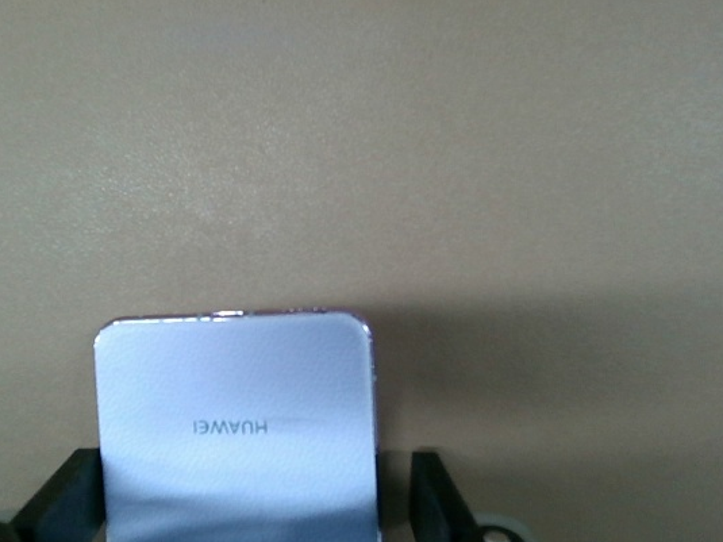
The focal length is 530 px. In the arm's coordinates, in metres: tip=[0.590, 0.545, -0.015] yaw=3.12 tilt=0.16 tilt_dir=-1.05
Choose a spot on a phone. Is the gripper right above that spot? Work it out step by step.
Phone: pixel (239, 449)
Where the gripper would land: (263, 465)
Gap right in the image ≈ -0.002 m
Gap up in the image ≈ 0.014 m
Image right, in the arm's axes = (cos(yaw), sin(yaw)) = (cos(3.12), sin(3.12)) = (-1.000, 0.022)
Image up, in the arm's axes = (-sin(yaw), cos(yaw)) = (-0.022, -1.000)
Move = gap right * image right + gap up * image up = -0.002 * (-1.000, 0.022) + 0.014 * (-0.022, -1.000) = (0.002, -0.014) m
Target = tip + move = (0.590, 0.545) + (0.002, -0.014) = (0.592, 0.531) m
Length of the move = sqrt(0.002^2 + (-0.014)^2) = 0.014 m
Lined up (within 0.02 m)? 0.014 < 0.02, so yes
